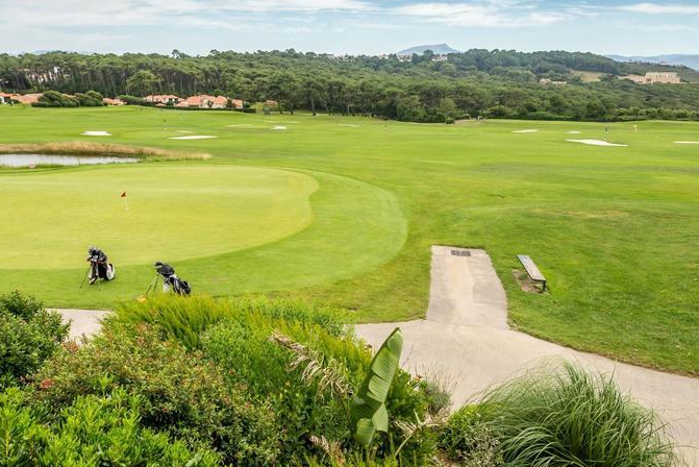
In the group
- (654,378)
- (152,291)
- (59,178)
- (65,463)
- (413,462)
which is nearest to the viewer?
(65,463)

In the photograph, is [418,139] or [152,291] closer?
[152,291]

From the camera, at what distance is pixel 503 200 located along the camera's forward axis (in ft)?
73.1

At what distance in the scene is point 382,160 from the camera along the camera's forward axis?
117 feet

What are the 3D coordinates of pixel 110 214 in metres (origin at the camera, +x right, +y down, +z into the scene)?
(-8.36, -0.68, 16.52)

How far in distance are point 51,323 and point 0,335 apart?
0.77 m

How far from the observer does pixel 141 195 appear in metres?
19.5

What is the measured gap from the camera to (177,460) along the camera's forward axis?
3.57m

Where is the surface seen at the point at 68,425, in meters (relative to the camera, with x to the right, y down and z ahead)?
(-2.09, 1.42, 3.54)

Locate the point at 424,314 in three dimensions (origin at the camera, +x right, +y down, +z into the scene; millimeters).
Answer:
(1617, 1768, 11114)

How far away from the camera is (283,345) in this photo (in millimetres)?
5634

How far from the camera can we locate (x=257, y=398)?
5.24 m

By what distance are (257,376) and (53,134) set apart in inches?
2119

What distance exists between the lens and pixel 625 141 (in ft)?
161

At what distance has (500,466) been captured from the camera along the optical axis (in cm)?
555

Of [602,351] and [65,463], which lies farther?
[602,351]

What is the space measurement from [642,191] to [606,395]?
2165cm

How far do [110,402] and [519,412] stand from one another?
177 inches

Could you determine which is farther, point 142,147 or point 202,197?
point 142,147

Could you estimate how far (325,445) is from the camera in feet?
15.1

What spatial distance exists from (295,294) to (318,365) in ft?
21.3

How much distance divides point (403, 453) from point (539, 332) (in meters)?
6.19

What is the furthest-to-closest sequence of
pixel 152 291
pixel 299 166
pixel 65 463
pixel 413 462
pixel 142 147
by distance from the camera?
pixel 142 147, pixel 299 166, pixel 152 291, pixel 413 462, pixel 65 463
